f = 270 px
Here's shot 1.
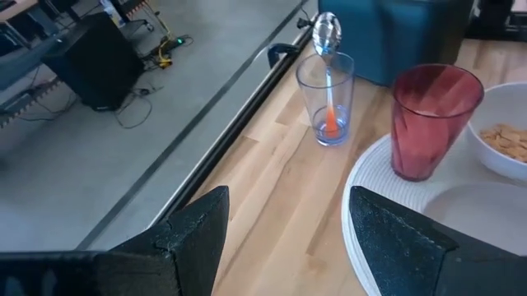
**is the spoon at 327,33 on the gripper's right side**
Yep

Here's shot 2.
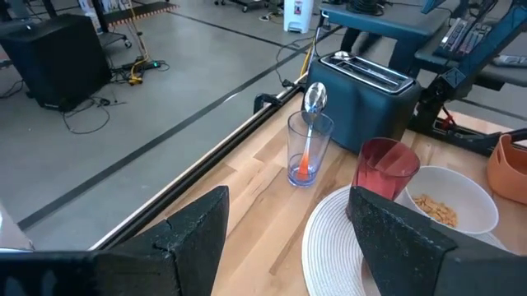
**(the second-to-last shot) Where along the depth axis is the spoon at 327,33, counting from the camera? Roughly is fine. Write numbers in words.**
Sixteen inches

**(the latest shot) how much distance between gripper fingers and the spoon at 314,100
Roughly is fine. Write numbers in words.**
Seventeen inches

